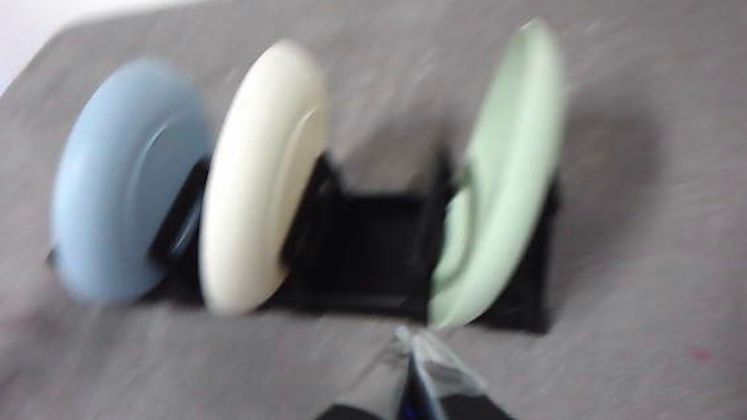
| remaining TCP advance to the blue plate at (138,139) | 30.4 centimetres. |
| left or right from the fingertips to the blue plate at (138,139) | Left. |
